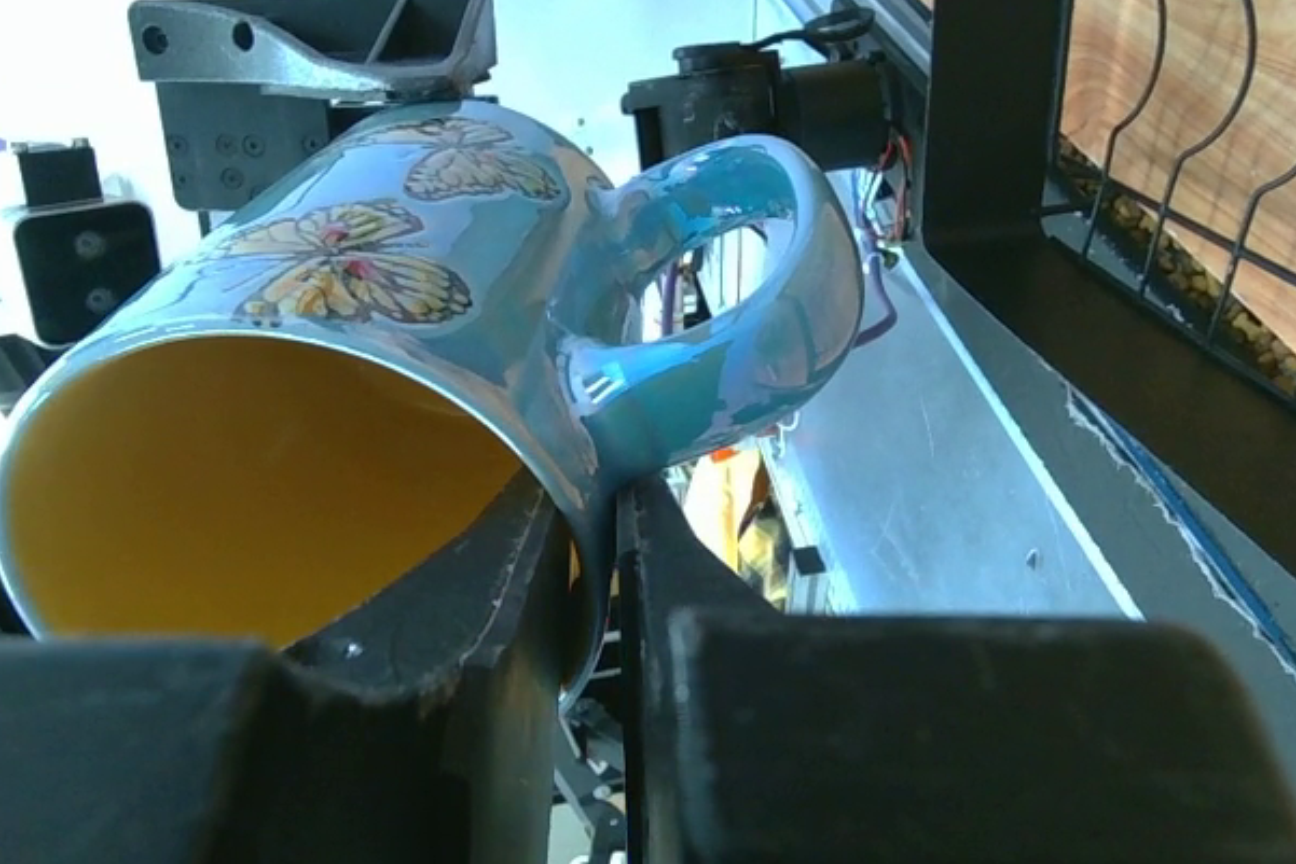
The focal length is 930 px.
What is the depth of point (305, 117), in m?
0.270
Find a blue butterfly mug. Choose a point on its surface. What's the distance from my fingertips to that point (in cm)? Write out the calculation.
Where the fingertips would meet: pixel (593, 471), depth ≈ 14.9 cm
Blue butterfly mug: pixel (382, 352), depth ≈ 10.9 cm
Ahead = object depth − fingertip depth = 10.9 − 14.9 = -4.0 cm
Right of the fingertips ≈ -2.3 cm
Down from the fingertips ≈ -1.9 cm
Distance = √(ahead² + right² + down²) = √((-4.0)² + (-2.3)² + (-1.9)²) = 5.0 cm
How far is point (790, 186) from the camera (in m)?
0.165
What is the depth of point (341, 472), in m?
0.170
